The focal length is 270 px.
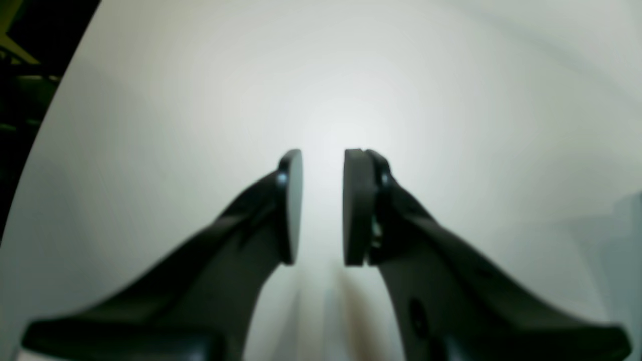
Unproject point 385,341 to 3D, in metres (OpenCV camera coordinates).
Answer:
(0.038, 0.102, 0.175)

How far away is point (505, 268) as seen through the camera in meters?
0.18

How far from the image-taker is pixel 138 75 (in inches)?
10.69

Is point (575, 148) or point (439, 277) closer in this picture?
point (439, 277)

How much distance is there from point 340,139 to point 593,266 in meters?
0.19

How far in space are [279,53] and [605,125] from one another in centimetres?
27.2

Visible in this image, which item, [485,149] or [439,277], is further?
[485,149]

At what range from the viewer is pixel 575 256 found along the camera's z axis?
0.581 ft

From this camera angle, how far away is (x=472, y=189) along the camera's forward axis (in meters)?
0.20

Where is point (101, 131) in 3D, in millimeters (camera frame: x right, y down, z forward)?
(-213, -49, 256)

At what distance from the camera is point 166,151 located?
240mm

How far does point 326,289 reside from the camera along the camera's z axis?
0.19 m

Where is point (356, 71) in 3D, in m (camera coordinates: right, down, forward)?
(0.027, -0.099, 0.241)

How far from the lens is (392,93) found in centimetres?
23.0

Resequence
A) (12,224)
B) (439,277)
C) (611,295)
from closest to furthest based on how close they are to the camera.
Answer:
(439,277)
(611,295)
(12,224)

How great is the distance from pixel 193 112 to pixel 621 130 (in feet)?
1.14

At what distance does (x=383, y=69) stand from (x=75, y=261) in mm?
303

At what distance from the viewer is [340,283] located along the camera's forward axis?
0.622ft

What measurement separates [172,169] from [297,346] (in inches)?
6.83

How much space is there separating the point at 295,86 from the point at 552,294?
0.24m

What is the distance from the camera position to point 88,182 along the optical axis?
0.24 m

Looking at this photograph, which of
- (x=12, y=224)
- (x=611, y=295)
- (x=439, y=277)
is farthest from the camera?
(x=12, y=224)

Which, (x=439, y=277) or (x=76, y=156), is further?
(x=76, y=156)
